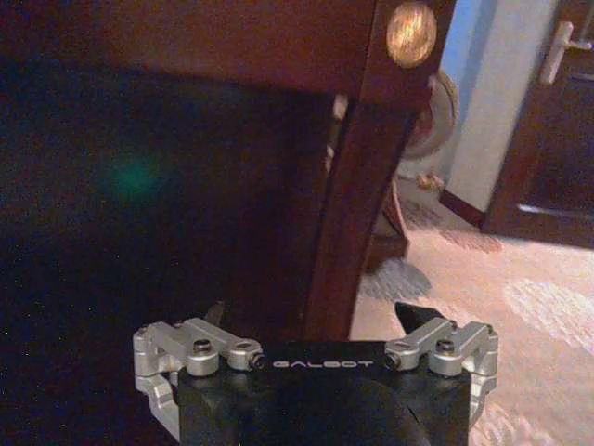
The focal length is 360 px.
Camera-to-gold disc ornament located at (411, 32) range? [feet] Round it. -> 1 ft.
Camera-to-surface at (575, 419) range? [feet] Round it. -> 3 ft.
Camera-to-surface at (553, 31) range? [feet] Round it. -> 5 ft.
